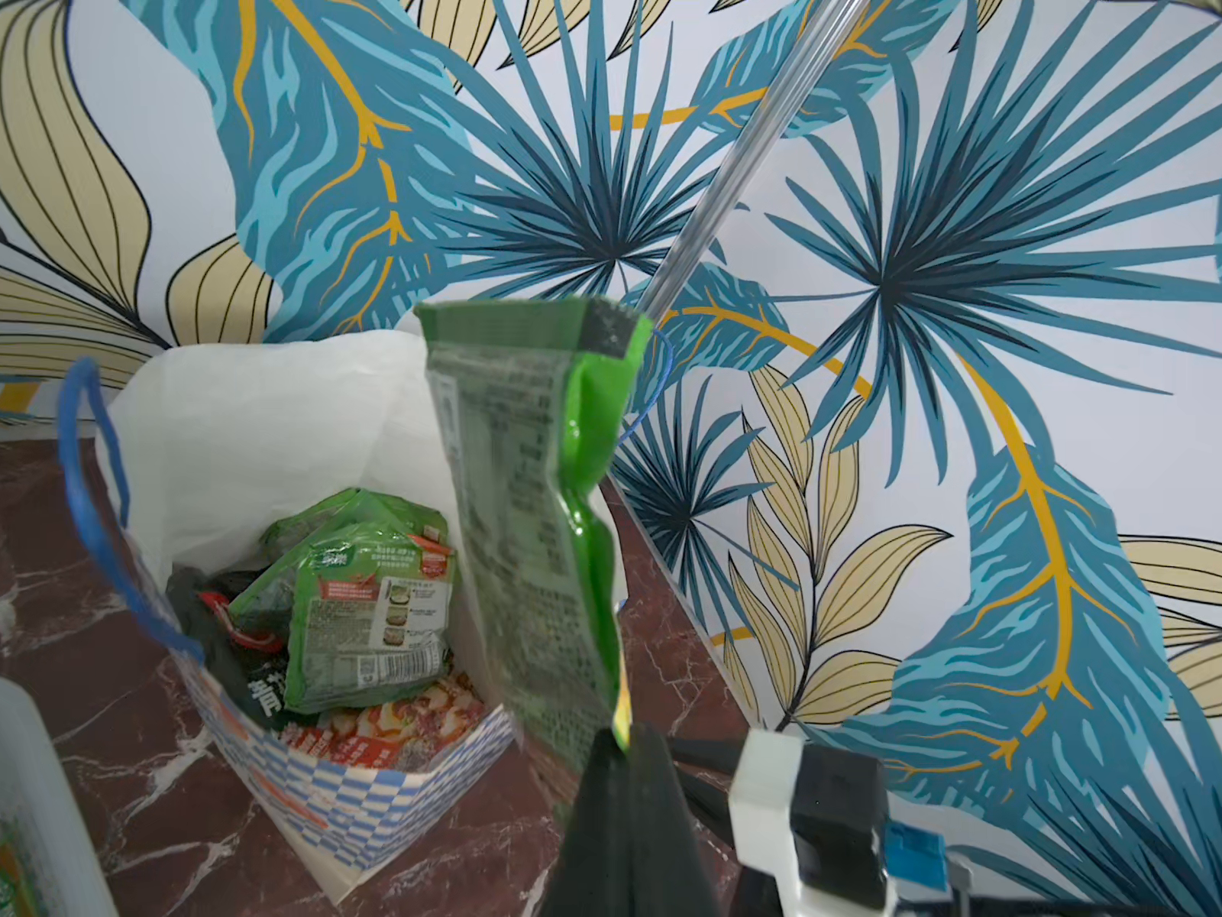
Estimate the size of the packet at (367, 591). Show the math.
True span ≈ 14.8 cm
Edges: (366, 522), (369, 705)
Span in the image = √((369 − 366)² + (705 − 522)²) = 183 px
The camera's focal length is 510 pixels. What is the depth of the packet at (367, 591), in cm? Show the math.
Depth = focal length × true span / span in the image = 510 × 14.8 / 183 = 41.2 cm
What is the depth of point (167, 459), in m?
0.326
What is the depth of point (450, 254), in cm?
58.9
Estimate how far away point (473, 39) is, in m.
0.448
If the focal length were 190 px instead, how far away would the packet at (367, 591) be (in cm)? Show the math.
Depth = focal length × true span / span in the image = 190 × 14.8 / 183 = 15.4 cm
